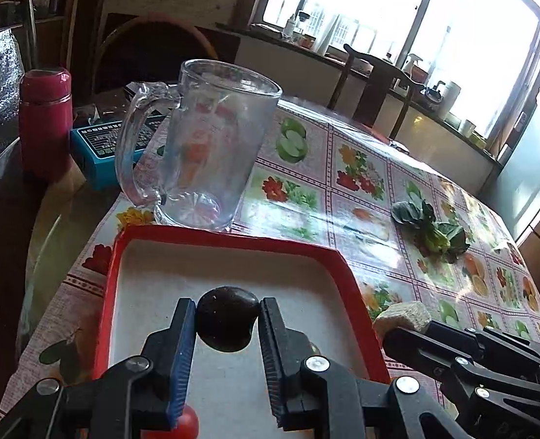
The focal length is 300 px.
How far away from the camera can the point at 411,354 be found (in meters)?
0.14

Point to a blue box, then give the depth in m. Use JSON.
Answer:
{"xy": [104, 146], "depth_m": 0.277}

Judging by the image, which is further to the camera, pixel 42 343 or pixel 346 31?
pixel 346 31

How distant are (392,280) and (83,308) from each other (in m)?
0.33

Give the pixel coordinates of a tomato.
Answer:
(175,434)

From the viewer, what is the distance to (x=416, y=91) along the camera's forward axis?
4.853ft

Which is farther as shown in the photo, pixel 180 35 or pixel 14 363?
pixel 180 35

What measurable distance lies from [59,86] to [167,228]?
209mm

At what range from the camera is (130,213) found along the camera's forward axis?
0.27 m

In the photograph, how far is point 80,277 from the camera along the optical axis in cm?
19.8

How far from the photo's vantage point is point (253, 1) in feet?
4.17

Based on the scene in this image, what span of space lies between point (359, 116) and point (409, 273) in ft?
4.09

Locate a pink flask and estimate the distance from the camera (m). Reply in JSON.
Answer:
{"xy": [46, 124], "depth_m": 0.252}

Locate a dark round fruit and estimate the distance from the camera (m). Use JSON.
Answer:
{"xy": [227, 317], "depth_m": 0.114}

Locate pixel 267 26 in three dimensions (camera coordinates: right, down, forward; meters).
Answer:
(0.023, -1.032, 1.380)

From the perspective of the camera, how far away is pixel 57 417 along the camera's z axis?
0.05 meters

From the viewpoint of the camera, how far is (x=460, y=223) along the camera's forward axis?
522 mm

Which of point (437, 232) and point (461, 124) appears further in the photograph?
point (461, 124)

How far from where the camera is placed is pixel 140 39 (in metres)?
1.36

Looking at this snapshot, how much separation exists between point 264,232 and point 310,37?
1.50 metres

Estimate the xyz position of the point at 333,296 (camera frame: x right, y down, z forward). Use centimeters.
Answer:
(6.2, 7.2, 27.8)

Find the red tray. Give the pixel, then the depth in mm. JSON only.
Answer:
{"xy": [226, 239], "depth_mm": 253}

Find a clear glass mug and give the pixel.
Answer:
(207, 143)
